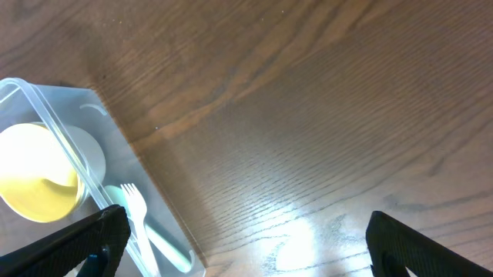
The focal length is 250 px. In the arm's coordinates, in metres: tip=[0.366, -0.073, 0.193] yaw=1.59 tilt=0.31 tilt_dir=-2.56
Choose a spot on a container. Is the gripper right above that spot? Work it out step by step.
Container: at (62, 107)
Spot straight below the gripper: (274, 139)
Error right in the picture ~ -0.253 m
Error up in the picture ~ 0.036 m
Picture right, in the arm's axes = (cos(yaw), sin(yaw)) = (cos(1.59), sin(1.59)) = (-0.019, 1.000)
Picture up, in the arm's axes = (-sin(yaw), cos(yaw)) = (-1.000, -0.019)
Move = error right * picture right + error up * picture up = -0.253 * (-0.019, 1.000) + 0.036 * (-1.000, -0.019) = (-0.031, -0.254) m
New position = tip + move = (0.366, -0.073) + (-0.031, -0.254) = (0.335, -0.327) m
Distance to move = sqrt((-0.031)**2 + (-0.254)**2) = 0.256 m
Lined up (within 0.02 m)? 0.256 >= 0.02, so no
